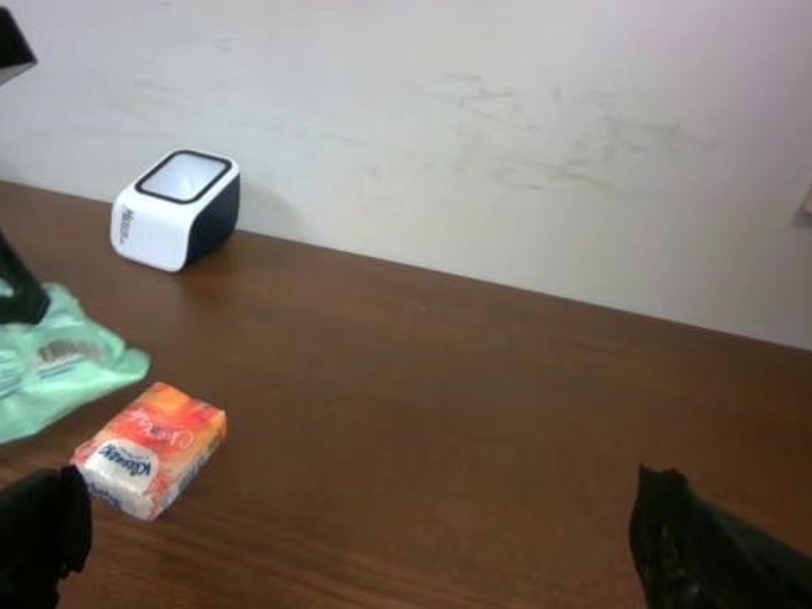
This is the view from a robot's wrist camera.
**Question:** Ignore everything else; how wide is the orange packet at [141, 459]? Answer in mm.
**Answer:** It measures about 74 millimeters.

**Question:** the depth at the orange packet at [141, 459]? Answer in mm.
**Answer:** Its depth is about 292 millimeters.

